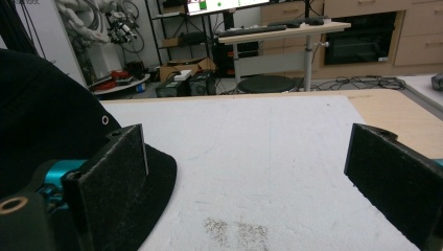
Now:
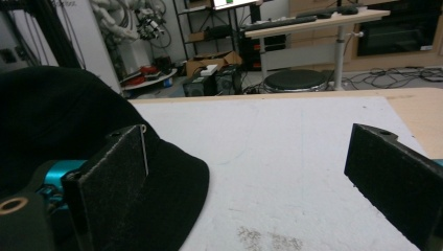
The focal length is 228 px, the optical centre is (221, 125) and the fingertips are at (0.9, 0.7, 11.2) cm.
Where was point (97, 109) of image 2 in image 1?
[51, 96]
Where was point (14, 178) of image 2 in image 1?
out of view
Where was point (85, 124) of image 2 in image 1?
[36, 112]
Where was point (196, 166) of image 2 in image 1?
[165, 162]
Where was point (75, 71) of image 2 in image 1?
[27, 55]
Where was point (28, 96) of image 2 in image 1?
out of view
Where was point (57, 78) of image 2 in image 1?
[6, 61]
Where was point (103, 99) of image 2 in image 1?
[58, 86]
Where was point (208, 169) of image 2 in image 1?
[176, 165]
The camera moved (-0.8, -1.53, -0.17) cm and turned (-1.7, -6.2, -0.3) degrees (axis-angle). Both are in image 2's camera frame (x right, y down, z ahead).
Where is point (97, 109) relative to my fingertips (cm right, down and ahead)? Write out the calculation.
Same point in image 1: (51, 96)
Lens distortion: small
Without the rotation = (51, 96) rotated by (1.7, 6.2, 0.3) degrees = (86, 91)
Shift in y = 91 - 109 = -18 px
Pixels from centre = 91 - 125 = -34 px
Depth = (focal length * move down - pixels from centre * move ahead) / shift = (228 * (-1.53) - (-34) * (-0.17)) / (-18) = (-348.84 - 5.78) / (-18) = -354.62 / (-18) = 19.7 cm
Right of the camera = (x - centre x) * depth / focal length = (97 - 221) * 19.7 / 228 = -10.7 cm
Down from the camera = (y - centre y) * depth / focal length = (109 - 125) * 19.7 / 228 = -1.4 cm
From the fingertips = (right, down, depth) - fingertips = (-10.7, -1.4, 19.7) - (0.9, 0.7, 11.2) = (-11.6, -2.1, 8.5) cm
If I closed now, would that point be between the fingertips? no
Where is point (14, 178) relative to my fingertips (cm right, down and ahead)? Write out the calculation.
Same point in image 1: out of view, so can't triangulate
Depth: about 16.8 cm
Right of the camera: about -15.4 cm
Down from the camera: about 4.0 cm
From the fingertips = (right, down, depth) - fingertips = (-15.4, 4.0, 16.8) - (0.9, 0.7, 11.2) = (-16.3, 3.3, 5.6) cm
If I closed now, would that point be between the fingertips? no
